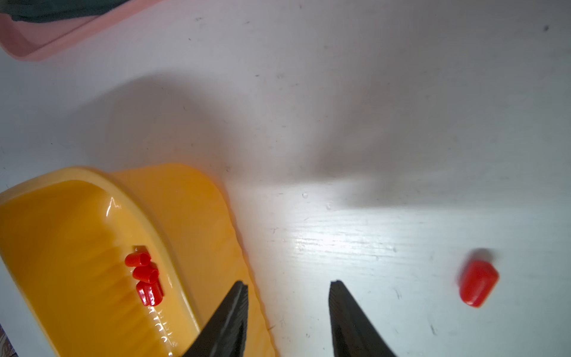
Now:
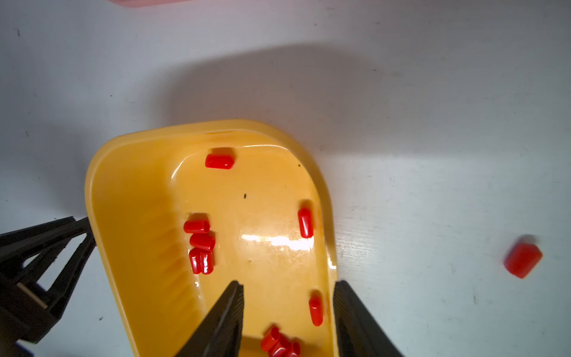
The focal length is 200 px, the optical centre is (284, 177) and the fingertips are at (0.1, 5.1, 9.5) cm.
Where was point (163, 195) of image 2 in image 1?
[102, 232]
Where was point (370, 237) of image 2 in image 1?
[298, 261]
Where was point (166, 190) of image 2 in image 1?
[103, 226]
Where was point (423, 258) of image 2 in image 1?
[360, 283]
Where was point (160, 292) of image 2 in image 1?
[111, 329]
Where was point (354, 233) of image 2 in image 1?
[280, 257]
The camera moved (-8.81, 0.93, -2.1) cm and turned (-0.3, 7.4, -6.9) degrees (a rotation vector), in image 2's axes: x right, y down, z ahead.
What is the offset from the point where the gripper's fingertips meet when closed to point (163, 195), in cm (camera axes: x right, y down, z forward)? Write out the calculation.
Same point in image 1: (102, 232)
Lens distortion: small
Corrected for the turn = (102, 232) rotated by (0.3, -7.4, 6.9) degrees = (42, 212)
Parallax in x = 42 - 163 = -121 px
Pixels from centre = 42 - 284 = -242 px
Depth = (focal length · move right - pixels from centre · move ahead) / parallax = (200 · (-8.81) - (-242) · (-2.1)) / (-121) = (-1762 - 508.2) / (-121) = -2270.2 / (-121) = 18.8 cm
Right of the camera = (x - centre x) · depth / focal length = (163 - 284) · 18.8 / 200 = -11.4 cm
Down from the camera = (y - centre y) · depth / focal length = (195 - 177) · 18.8 / 200 = 1.7 cm
From the fingertips = (right, down, depth) - fingertips = (-11.4, 1.7, 18.8) - (0.1, 5.1, 9.5) = (-11.5, -3.4, 9.3) cm
Would the fingertips close on that exact spot? no
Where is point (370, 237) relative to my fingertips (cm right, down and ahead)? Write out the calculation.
Same point in image 1: (298, 261)
Lens distortion: small
Corrected for the turn = (298, 261) rotated by (0.3, -7.4, 6.9) degrees = (262, 260)
Parallax in x = 262 - 370 = -108 px
Pixels from centre = 262 - 284 = -22 px
Depth = (focal length · move right - pixels from centre · move ahead) / parallax = (200 · (-8.81) - (-22) · (-2.1)) / (-108) = (-1762 - 46.2) / (-108) = -1808.2 / (-108) = 16.7 cm
Right of the camera ≈ 7.2 cm
Down from the camera ≈ 4.8 cm
From the fingertips = (right, down, depth) - fingertips = (7.2, 4.8, 16.7) - (0.1, 5.1, 9.5) = (7.1, -0.3, 7.2) cm
Would the fingertips close on that exact spot? no
